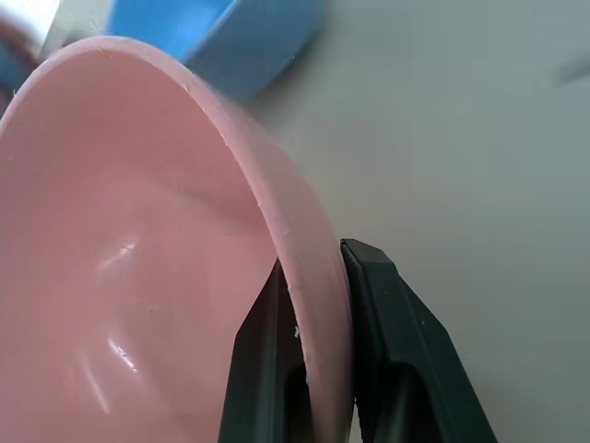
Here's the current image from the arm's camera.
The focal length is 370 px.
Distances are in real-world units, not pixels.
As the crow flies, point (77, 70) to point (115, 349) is 11.9 centimeters.
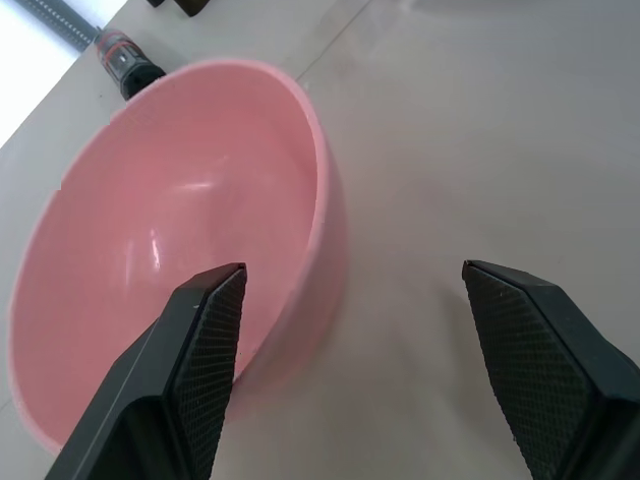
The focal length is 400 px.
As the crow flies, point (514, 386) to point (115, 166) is 18.3 centimeters.
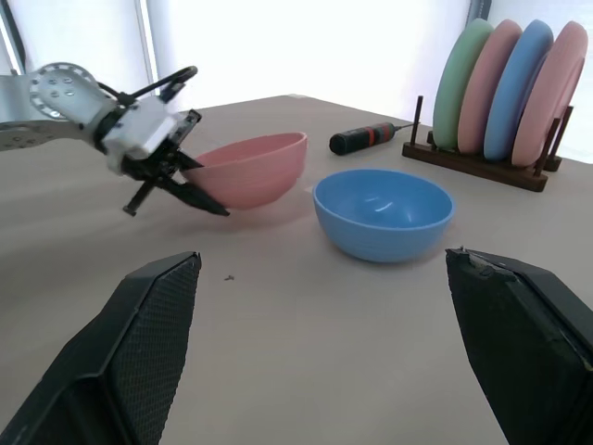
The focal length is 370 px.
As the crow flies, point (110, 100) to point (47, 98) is 5.0 centimeters.
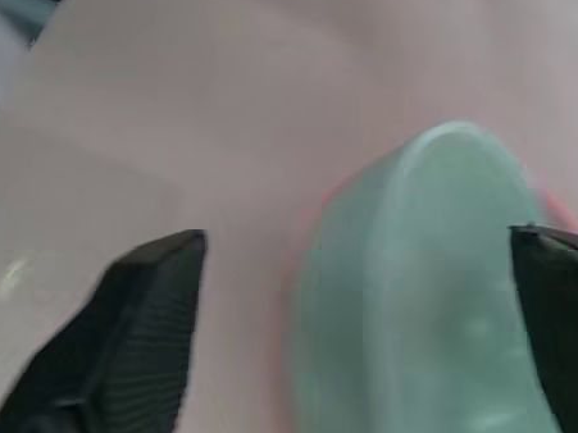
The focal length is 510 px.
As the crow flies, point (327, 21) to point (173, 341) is 18.9 centimeters.
